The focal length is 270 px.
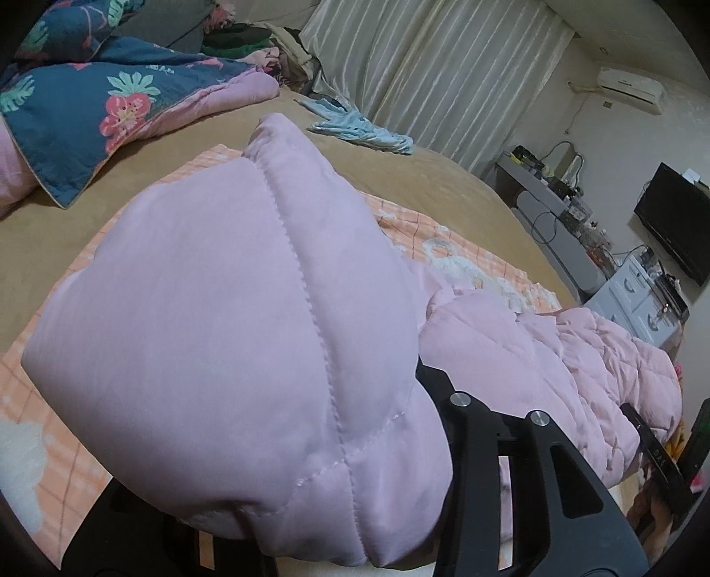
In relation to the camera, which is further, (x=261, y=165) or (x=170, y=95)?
(x=170, y=95)

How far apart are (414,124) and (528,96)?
4.193 feet

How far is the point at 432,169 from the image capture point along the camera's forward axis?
105.8 cm

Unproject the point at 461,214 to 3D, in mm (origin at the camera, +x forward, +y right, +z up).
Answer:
(773, 328, 210)

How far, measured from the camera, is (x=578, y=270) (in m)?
1.275

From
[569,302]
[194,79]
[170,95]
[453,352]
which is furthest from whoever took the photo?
[569,302]

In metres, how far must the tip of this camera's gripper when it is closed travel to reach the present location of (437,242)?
0.452

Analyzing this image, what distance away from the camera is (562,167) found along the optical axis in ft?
6.405

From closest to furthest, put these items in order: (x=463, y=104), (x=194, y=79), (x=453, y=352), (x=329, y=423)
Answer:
(x=329, y=423) → (x=453, y=352) → (x=194, y=79) → (x=463, y=104)

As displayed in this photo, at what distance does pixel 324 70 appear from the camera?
188.7cm

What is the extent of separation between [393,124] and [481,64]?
110.4 centimetres

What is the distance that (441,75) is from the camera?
1.854 metres

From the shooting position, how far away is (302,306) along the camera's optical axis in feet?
0.202

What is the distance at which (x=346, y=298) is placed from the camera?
63mm

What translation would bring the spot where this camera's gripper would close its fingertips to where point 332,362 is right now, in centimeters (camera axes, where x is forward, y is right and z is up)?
(-7.2, -0.5, 1.7)

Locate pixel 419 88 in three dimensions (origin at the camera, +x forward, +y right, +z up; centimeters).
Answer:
(197.4, 59.0, 176.2)

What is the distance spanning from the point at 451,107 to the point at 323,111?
1.709m

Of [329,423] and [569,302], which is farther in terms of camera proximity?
[569,302]

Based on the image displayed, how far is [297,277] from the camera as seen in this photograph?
63mm

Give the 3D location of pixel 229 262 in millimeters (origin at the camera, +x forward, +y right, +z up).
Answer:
(62, -31, 5)

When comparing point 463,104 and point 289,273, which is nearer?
point 289,273

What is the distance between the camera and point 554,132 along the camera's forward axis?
203.0 centimetres

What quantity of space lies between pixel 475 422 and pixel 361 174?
68.3 cm

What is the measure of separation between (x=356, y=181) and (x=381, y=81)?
205.5cm

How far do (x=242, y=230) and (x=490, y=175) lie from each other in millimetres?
3070

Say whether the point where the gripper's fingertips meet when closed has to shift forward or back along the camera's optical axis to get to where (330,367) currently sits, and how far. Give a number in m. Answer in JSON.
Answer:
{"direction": "back", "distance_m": 0.072}

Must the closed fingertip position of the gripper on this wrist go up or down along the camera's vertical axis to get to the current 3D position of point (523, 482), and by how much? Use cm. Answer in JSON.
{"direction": "down", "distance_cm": 2.0}
